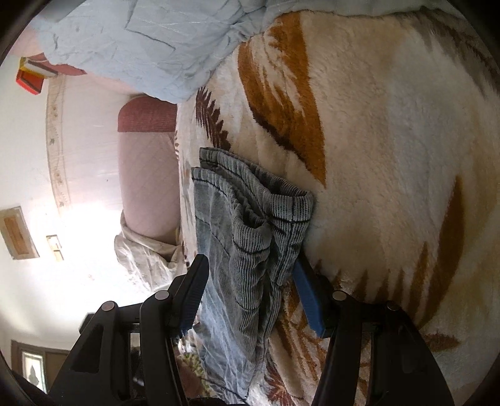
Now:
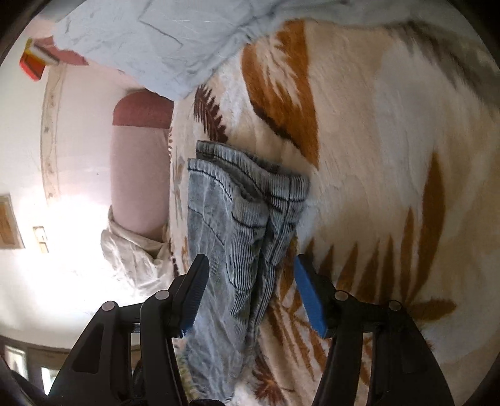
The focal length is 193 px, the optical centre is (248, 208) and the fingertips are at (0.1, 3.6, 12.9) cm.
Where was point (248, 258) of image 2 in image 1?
[252, 281]
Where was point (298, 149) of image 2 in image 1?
[303, 163]
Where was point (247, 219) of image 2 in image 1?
[247, 245]
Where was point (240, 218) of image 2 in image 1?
[240, 244]
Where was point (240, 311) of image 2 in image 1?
[247, 327]
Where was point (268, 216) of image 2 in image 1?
[271, 237]
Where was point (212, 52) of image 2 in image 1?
[208, 53]
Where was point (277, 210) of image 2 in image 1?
[280, 231]
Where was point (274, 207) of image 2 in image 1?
[277, 228]
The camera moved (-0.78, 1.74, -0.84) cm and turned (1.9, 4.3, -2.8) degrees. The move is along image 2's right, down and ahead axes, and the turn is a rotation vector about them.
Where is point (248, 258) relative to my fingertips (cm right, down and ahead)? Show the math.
In image 1: (252, 281)
Lens distortion: too large to triangulate
Depth ≈ 12.4 cm
Right of the camera = (x - centre x) · depth / focal length = (248 - 248) · 12.4 / 193 = 0.0 cm
Down from the camera = (y - centre y) · depth / focal length = (258 - 208) · 12.4 / 193 = 3.2 cm
Offset = (right, down, depth) - fingertips = (0.0, 3.2, 12.4) - (0.1, 3.6, 12.9) = (-0.1, -0.4, -0.5) cm
Is that point where the fingertips would close? yes
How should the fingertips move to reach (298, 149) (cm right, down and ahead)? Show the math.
In image 1: (303, 163)
Lens distortion: small
Corrected for the turn = (303, 163) rotated by (-1.9, -4.3, 2.8) degrees = (289, 173)
Parallax in y = 173 - 149 = 24 px
Pixels from centre = 173 - 208 = -35 px
Depth = (focal length · move down - pixels from centre · move ahead) / parallax = (193 · 1.74 - (-35) · (-0.84)) / 24 = (335.82 - 29.4) / 24 = 306.42 / 24 = 12.8 cm
Right of the camera ≈ 3.5 cm
Down from the camera ≈ -4.1 cm
Offset = (right, down, depth) - fingertips = (3.5, -4.1, 12.8) - (0.1, 3.6, 12.9) = (3.4, -7.7, -0.1) cm
Is that point where the fingertips would close? no
